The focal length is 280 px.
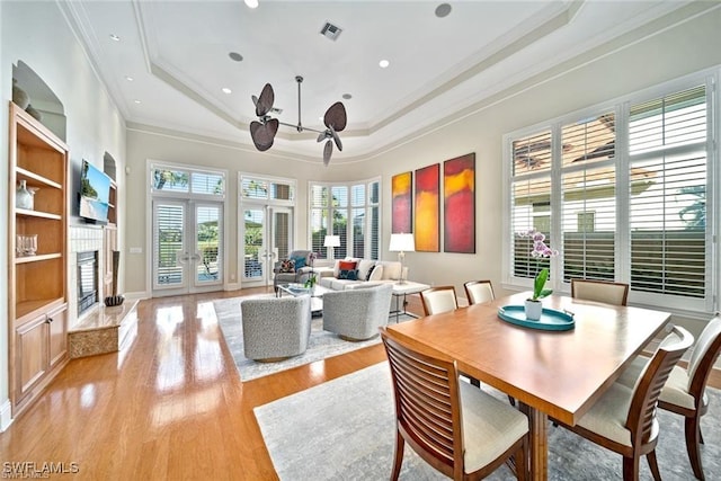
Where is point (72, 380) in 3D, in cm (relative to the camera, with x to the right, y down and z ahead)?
(-267, 130, 259)

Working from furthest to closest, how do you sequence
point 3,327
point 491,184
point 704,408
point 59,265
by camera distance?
point 491,184 > point 59,265 > point 3,327 > point 704,408

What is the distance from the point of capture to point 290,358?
3.06 m

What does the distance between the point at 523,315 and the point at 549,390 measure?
103cm

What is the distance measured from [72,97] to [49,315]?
2417 mm

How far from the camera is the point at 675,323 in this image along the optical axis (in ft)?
9.80

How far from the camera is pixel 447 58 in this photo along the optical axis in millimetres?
4070

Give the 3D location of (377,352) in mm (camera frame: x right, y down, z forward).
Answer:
(205, 1312, 3277)

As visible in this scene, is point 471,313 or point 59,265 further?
point 59,265

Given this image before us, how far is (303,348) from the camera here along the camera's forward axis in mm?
3133

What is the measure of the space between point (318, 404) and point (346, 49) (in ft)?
14.1

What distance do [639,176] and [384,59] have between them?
3.56 metres

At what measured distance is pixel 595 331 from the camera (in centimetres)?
171

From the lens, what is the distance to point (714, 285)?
9.00 ft

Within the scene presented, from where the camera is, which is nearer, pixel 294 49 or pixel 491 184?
pixel 294 49

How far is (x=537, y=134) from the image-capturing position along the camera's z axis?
13.6ft

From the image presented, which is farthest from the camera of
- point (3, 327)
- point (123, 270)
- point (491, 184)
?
point (123, 270)

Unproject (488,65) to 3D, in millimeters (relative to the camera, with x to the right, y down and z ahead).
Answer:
(1830, -2499, 3986)

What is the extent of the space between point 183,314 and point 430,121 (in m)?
5.89

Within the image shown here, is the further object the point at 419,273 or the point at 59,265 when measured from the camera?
the point at 419,273

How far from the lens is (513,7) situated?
10.3 feet

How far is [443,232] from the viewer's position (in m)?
5.55

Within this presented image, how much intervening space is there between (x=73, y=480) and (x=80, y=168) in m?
3.37
